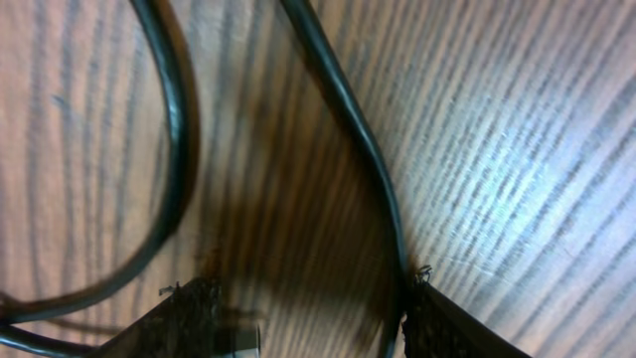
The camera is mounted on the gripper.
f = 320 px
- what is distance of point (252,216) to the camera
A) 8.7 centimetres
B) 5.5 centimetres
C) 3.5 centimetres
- A)
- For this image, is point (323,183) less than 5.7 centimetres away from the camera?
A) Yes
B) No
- B)
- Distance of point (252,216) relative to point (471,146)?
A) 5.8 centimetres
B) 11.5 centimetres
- A)
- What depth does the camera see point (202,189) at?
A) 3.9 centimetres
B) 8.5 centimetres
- B)
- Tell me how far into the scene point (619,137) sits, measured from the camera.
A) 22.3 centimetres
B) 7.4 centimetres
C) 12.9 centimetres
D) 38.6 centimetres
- B)
